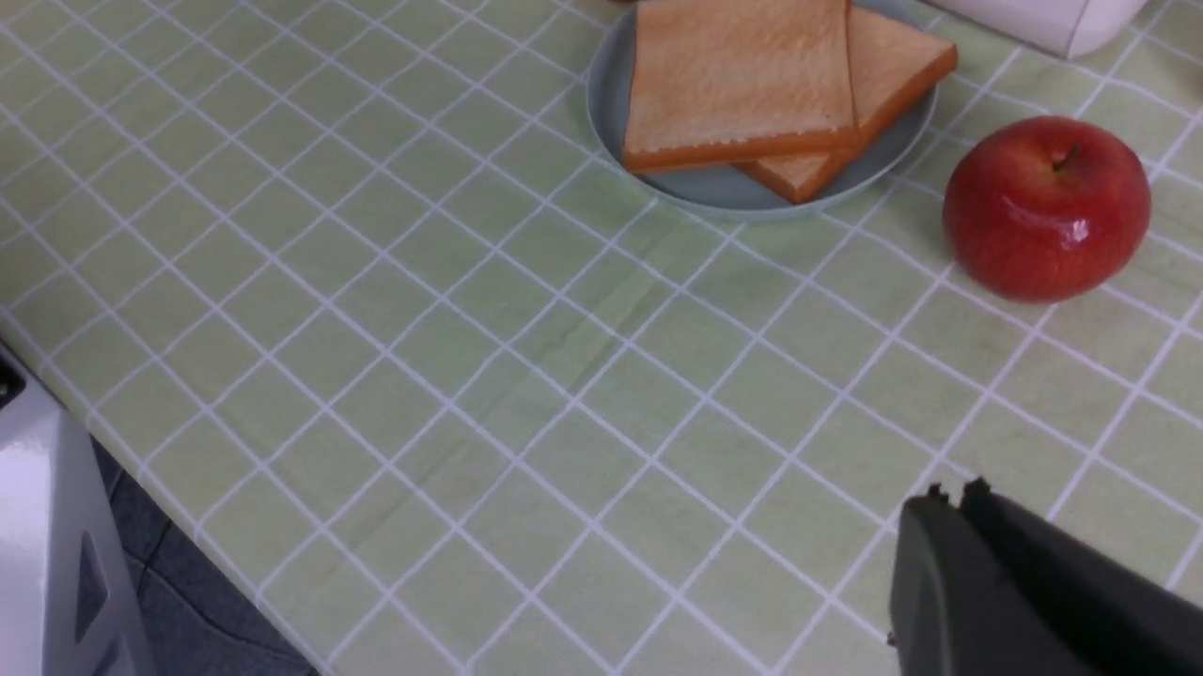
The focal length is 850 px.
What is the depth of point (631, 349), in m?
0.42
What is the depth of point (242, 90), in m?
0.55
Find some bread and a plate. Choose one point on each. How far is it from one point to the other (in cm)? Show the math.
Bread: pixel (741, 81), depth: about 43.6 cm
Plate: pixel (711, 191), depth: about 45.2 cm
Difference across the image: about 5.4 cm
Depth difference = 45.2 - 43.6 = 1.6 cm
Total distance = sqrt(difference across the image^2 + depth difference^2) = sqrt(5.4^2 + 1.6^2) = 5.6 cm
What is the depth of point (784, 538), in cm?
36.3
